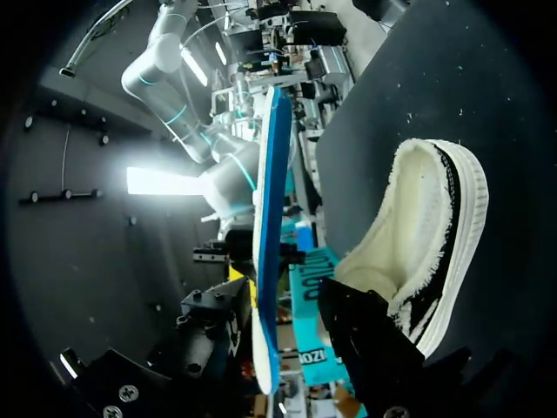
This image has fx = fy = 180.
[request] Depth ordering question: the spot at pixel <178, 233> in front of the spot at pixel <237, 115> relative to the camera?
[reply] no
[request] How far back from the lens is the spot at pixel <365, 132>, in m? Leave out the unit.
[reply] 0.25
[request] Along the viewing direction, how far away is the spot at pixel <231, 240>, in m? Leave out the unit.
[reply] 0.21
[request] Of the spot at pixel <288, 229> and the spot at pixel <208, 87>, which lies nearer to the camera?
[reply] spot at pixel <288, 229>
